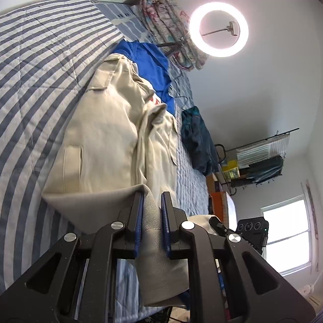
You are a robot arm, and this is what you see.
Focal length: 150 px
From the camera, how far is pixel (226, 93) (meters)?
Approximately 1.755 meters

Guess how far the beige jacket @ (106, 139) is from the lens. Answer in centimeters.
Approximately 21.7 centimeters

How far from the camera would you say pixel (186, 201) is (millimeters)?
Approximately 503 millimeters

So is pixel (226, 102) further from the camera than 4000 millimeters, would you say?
Nope

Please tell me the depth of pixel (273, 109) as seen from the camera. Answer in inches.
Approximately 70.5 inches

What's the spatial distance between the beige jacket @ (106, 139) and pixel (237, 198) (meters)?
Approximately 3.883 meters

